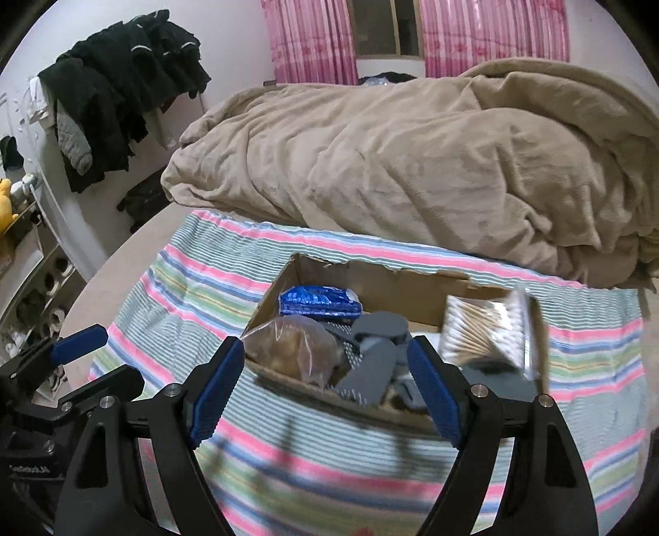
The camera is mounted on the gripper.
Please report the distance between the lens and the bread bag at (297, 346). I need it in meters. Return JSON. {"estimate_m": 0.18}
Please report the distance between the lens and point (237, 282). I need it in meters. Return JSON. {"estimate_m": 0.34}
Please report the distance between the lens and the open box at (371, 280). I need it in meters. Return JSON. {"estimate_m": 0.25}
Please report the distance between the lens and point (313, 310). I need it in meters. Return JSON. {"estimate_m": 0.22}
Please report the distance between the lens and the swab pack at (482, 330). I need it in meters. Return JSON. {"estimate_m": 0.17}
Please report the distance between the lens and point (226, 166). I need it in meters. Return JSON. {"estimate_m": 0.46}
